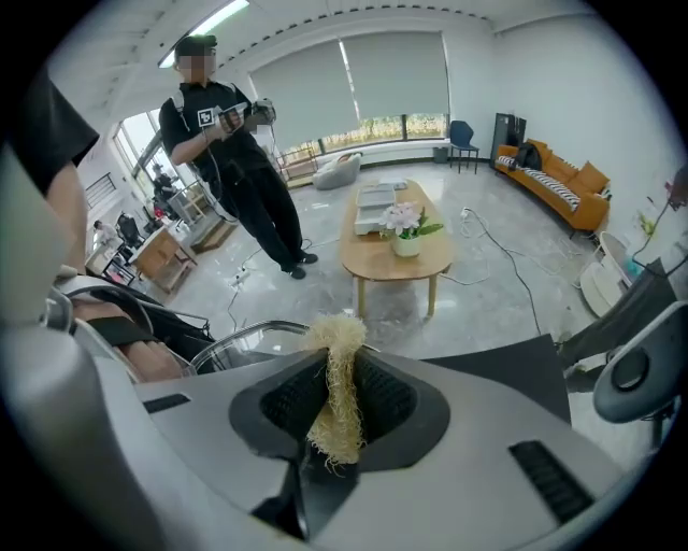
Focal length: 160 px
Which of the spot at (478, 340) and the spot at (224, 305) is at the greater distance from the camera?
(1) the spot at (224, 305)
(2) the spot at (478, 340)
1
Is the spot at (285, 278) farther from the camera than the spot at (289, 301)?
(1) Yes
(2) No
1
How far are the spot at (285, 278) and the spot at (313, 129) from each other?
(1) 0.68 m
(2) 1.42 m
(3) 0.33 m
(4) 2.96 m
4
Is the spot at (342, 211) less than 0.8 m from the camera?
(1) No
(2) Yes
1
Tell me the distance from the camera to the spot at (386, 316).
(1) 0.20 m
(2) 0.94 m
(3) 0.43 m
2
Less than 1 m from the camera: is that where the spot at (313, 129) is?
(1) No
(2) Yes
1
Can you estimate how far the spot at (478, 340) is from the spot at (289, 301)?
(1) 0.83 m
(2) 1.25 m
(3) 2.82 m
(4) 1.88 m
2
